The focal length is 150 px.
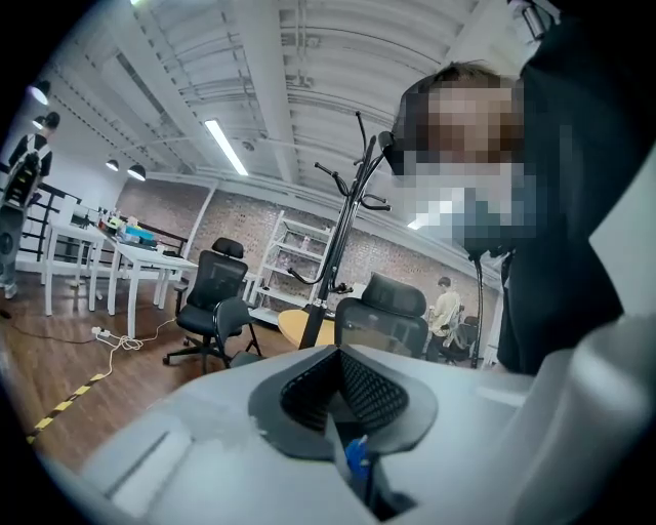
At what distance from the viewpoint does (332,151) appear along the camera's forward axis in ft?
6.889

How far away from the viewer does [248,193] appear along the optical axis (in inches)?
123.56

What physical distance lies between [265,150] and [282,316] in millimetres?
2823

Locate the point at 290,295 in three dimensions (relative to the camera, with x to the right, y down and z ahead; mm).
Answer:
(-798, 535, 2843)

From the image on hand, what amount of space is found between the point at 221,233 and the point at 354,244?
299.4cm

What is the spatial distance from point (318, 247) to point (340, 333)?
257.3 cm

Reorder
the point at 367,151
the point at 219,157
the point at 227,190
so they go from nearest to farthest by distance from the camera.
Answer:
the point at 367,151 → the point at 219,157 → the point at 227,190

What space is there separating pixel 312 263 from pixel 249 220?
1724mm

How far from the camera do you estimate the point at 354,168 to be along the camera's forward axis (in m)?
2.342

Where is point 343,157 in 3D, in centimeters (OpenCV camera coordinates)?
(17.8, -176.3, 215.2)

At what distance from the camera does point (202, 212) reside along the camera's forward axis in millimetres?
2934

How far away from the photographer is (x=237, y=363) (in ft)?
2.508

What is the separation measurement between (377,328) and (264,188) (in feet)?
12.062

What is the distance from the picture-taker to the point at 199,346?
1040 millimetres

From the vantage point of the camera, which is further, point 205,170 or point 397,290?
point 205,170

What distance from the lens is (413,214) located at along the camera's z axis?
283.3 cm

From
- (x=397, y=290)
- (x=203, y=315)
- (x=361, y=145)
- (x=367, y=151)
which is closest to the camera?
(x=367, y=151)

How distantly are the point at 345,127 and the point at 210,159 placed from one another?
124.66 inches

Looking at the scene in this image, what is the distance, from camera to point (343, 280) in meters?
3.177

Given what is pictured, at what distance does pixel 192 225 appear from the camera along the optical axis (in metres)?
2.878

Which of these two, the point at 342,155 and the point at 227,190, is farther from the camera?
the point at 227,190

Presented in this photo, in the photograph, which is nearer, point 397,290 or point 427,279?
point 397,290

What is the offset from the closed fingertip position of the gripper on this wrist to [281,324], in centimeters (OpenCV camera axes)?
(-30.2, 27.3, 72.2)

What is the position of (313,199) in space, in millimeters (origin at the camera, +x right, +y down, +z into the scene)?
(-412, -1441, 3077)

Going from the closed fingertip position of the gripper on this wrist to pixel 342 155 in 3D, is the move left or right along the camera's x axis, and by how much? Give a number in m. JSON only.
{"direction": "right", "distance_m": 0.153}

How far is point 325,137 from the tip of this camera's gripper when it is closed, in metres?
2.649

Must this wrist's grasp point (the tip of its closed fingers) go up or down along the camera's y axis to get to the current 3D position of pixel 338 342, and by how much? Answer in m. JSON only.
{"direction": "down", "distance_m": 0.242}
